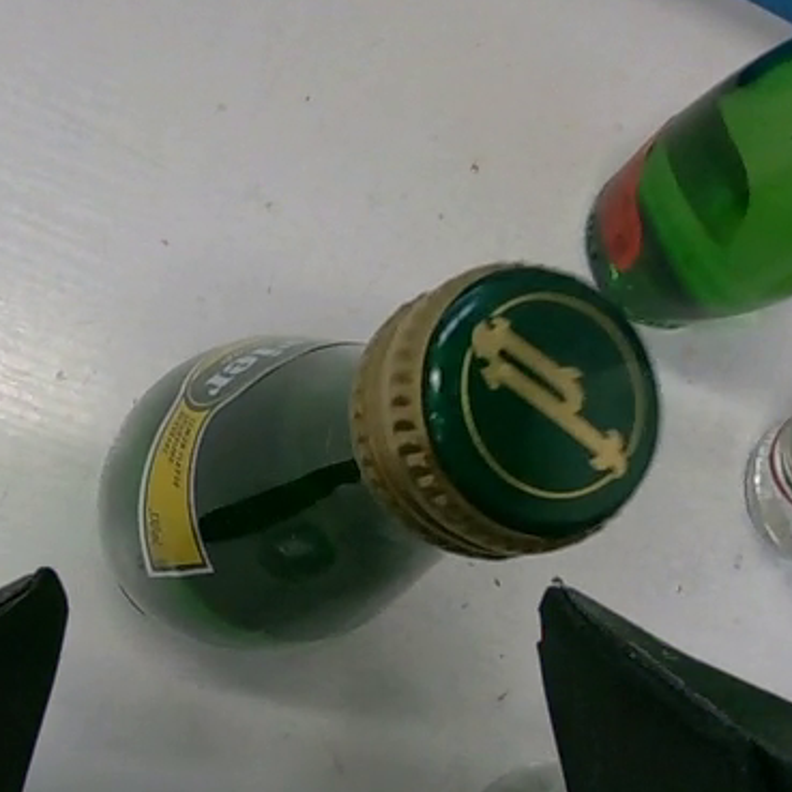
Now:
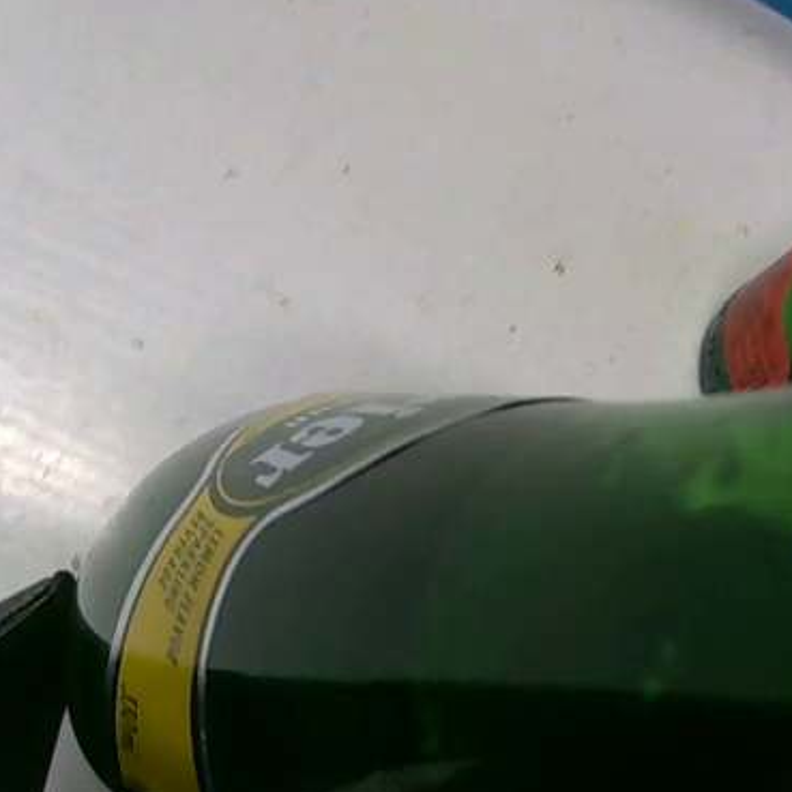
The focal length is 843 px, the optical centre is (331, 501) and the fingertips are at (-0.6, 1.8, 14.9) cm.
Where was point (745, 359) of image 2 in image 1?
[613, 234]
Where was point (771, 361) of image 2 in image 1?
[630, 235]
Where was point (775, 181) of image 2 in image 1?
[645, 87]
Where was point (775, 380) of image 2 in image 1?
[632, 250]
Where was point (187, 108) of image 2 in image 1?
[184, 58]
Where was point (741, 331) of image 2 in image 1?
[609, 212]
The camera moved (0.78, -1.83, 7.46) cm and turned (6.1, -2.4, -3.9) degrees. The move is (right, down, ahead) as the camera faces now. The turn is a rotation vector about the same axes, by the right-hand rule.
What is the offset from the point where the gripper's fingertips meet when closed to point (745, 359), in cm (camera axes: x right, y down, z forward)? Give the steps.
In image 1: (613, 234)
Lens distortion: small
With the camera's turn undone = (613, 234) rotated by (-6.1, 2.4, 3.9) degrees = (659, 347)
Parallax in x = 659 - 745 = -86 px
Pixels from centre = 659 - 331 = 328 px
Depth = (focal length * move right - pixels from centre * move ahead) / parallax = (843 * 0.78 - 328 * 7.46) / (-86) = (657.54 - 2446.88) / (-86) = -1789.34 / (-86) = 20.8 cm
Right of the camera = (x - centre x) * depth / focal length = (745 - 331) * 20.8 / 843 = 10.2 cm
Down from the camera = (y - centre y) * depth / focal length = (359 - 501) * 20.8 / 843 = -3.5 cm
Offset = (right, down, depth) - fingertips = (10.2, -3.5, 20.8) - (-0.6, 1.8, 14.9) = (10.8, -5.3, 5.9) cm
Would the fingertips close on that exact spot? no
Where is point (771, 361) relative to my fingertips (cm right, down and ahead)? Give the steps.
In image 1: (630, 235)
Lens distortion: small
With the camera's turn undone = (630, 235) rotated by (-6.1, 2.4, 3.9) degrees = (676, 349)
Parallax in x = 676 - 771 = -95 px
Pixels from centre = 676 - 331 = 345 px
Depth = (focal length * move right - pixels from centre * move ahead) / parallax = (843 * 0.78 - 345 * 7.46) / (-95) = (657.54 - 2573.7) / (-95) = -1916.16 / (-95) = 20.2 cm
Right of the camera = (x - centre x) * depth / focal length = (771 - 331) * 20.2 / 843 = 10.5 cm
Down from the camera = (y - centre y) * depth / focal length = (361 - 501) * 20.2 / 843 = -3.4 cm
Offset = (right, down, depth) - fingertips = (10.5, -3.4, 20.2) - (-0.6, 1.8, 14.9) = (11.1, -5.2, 5.3) cm
Would the fingertips close on that exact spot? no
